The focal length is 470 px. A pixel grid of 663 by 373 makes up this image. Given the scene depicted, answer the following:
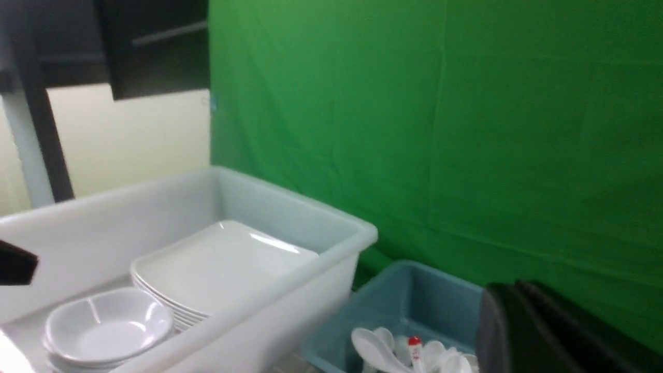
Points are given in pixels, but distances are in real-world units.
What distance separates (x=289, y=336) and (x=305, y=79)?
0.438 meters

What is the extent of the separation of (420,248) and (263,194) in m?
0.304

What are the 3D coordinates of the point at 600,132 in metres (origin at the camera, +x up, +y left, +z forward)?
(0.075, -0.312, 0.568)

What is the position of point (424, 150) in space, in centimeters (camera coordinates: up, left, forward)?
(6.8, -12.7, 71.6)

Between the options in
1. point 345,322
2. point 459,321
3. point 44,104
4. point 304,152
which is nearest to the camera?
point 345,322

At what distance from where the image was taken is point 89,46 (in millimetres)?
1257

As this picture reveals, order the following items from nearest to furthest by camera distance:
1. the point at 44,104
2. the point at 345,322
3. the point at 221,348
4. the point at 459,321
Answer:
the point at 221,348
the point at 345,322
the point at 459,321
the point at 44,104

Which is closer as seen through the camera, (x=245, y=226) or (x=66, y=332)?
(x=66, y=332)

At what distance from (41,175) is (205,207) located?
53.2 centimetres

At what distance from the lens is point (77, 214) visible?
0.725m

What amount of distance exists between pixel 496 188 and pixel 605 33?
0.231m

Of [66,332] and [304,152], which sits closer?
[66,332]

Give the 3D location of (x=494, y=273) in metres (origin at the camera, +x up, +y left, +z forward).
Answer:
(-0.116, -0.227, 0.697)

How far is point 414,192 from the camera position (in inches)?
29.27

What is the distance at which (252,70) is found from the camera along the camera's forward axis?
892 millimetres

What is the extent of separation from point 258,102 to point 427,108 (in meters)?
0.355

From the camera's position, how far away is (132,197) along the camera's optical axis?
789mm

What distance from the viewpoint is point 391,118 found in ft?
2.417

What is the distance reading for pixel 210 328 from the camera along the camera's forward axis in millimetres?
488

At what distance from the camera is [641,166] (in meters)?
0.552

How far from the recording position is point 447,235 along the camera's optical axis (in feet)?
2.387

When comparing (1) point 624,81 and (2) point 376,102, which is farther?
(2) point 376,102

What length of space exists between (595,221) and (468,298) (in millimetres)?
214
